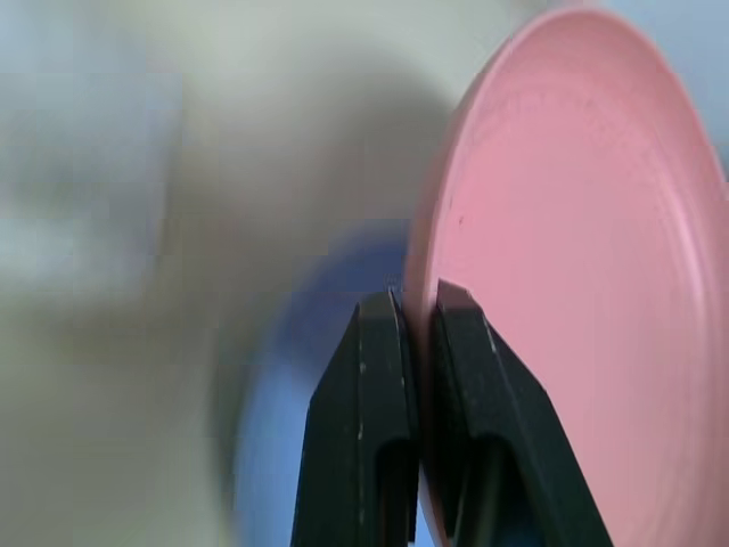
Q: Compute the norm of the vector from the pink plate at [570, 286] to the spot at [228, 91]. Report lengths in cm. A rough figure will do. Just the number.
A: 16
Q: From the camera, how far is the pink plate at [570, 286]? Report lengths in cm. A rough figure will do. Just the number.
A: 16
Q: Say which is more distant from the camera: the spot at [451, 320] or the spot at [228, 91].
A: spot at [228, 91]
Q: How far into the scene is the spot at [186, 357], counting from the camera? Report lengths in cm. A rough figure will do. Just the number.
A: 15
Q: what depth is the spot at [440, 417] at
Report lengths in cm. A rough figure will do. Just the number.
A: 7
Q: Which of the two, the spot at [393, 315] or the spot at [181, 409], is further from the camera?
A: spot at [181, 409]
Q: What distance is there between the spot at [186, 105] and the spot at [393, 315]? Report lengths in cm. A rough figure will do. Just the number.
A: 14
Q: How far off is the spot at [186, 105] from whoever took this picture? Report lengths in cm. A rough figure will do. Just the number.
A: 18
